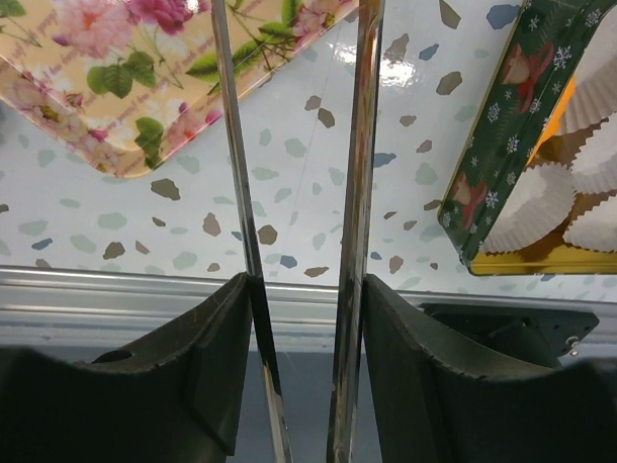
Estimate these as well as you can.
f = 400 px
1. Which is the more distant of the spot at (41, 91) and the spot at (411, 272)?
spot at (411, 272)
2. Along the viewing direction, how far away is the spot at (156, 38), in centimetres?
19.7
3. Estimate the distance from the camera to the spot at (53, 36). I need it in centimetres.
19.0
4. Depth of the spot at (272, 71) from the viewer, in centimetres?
20.1
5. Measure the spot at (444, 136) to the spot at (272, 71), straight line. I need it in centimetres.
12.2
